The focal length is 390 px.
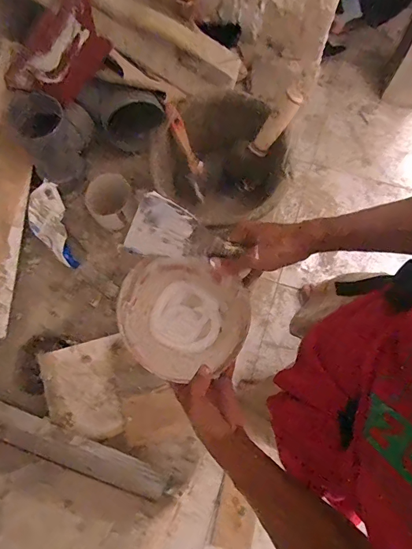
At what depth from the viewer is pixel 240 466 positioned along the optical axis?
0.473 metres

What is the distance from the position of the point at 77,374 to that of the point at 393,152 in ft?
4.842

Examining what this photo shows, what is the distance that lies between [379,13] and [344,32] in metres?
0.137

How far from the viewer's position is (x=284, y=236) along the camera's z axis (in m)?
0.462

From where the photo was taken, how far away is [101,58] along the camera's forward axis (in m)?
0.695

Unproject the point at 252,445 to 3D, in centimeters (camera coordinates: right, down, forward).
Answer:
(6.1, 22.4, 50.1)

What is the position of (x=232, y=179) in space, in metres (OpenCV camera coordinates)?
(0.050, -0.180, 0.743)

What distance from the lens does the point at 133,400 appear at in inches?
26.99

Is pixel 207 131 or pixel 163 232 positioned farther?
pixel 207 131

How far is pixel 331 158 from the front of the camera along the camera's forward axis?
1569mm

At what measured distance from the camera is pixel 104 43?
684mm

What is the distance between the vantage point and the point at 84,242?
2.531 feet

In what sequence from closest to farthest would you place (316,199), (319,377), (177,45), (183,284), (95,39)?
1. (319,377)
2. (183,284)
3. (95,39)
4. (177,45)
5. (316,199)

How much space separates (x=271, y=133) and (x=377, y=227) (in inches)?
11.34

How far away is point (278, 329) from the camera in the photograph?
1.400 metres

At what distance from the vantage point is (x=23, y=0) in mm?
681

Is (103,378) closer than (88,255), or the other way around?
(103,378)

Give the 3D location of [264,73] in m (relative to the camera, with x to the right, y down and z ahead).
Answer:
(0.128, -0.437, 0.858)

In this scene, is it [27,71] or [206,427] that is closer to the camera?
[206,427]

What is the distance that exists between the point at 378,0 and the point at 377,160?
1.960 feet

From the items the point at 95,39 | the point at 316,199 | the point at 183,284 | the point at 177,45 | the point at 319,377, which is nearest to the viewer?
the point at 319,377

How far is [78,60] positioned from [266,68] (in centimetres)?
39.2

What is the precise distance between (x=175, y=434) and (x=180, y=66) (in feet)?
2.302
